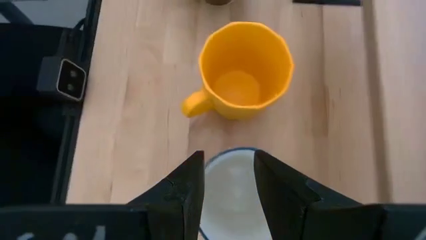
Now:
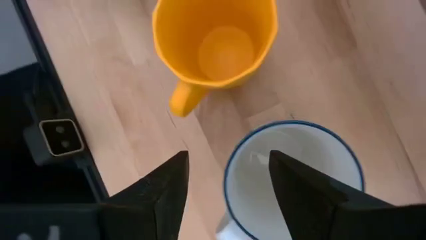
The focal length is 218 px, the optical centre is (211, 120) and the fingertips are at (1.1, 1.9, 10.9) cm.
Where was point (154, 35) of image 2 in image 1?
[203, 47]
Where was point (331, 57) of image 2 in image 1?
[307, 132]
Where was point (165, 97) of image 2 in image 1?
[174, 99]
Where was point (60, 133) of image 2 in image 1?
[71, 76]
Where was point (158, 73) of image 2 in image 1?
[178, 78]
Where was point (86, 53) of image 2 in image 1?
[130, 31]
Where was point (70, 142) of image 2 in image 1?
[74, 88]
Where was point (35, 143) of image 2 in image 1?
[48, 72]
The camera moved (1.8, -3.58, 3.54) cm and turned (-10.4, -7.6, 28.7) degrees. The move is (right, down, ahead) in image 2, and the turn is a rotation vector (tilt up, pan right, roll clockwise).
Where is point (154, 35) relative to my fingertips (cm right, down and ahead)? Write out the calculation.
Match in image 1: (203, 47)
Lens distortion: small
Corrected for the turn = (203, 47) rotated by (10.4, 7.6, -28.7) degrees = (185, 9)
Parallax in x = 185 − 154 = 31 px
Pixels from centre = 185 − 211 = -26 px
Depth = (focal length × move right − pixels from centre × move ahead) ÷ parallax = (218 × 1.8 − (-26) × 3.54) ÷ 31 = (392.4 − (-92.04)) ÷ 31 = 484.44 ÷ 31 = 15.6 cm
Right of the camera = (x − centre x) × depth ÷ focal length = (154 − 211) × 15.6 ÷ 218 = -4.1 cm
Down from the camera = (y − centre y) × depth ÷ focal length = (35 − 120) × 15.6 ÷ 218 = -6.1 cm
From the fingertips = (right, down, depth) − fingertips = (-4.1, -6.1, 15.6) − (1.1, 1.9, 10.9) = (-5.2, -8.0, 4.7) cm
Between the fingers? no
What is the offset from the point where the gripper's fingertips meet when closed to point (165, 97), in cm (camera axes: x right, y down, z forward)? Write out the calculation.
Match in image 1: (174, 99)
Lens distortion: small
Corrected for the turn = (174, 99) rotated by (10.4, 7.6, -28.7) degrees = (186, 74)
Parallax in y = 74 − 97 = -23 px
Pixels from centre = 74 − 120 = -46 px
Depth = (focal length × move down − pixels from centre × move ahead) ÷ parallax = (218 × (-3.58) − (-46) × 3.54) ÷ (-23) = (-780.44 − (-162.84)) ÷ (-23) = -617.6 ÷ (-23) = 26.9 cm
Right of the camera = (x − centre x) × depth ÷ focal length = (165 − 211) × 26.9 ÷ 218 = -5.7 cm
Down from the camera = (y − centre y) × depth ÷ focal length = (97 − 120) × 26.9 ÷ 218 = -2.8 cm
From the fingertips = (right, down, depth) − fingertips = (-5.7, -2.8, 26.9) − (1.1, 1.9, 10.9) = (-6.8, -4.7, 16.0) cm
Between the fingers? no
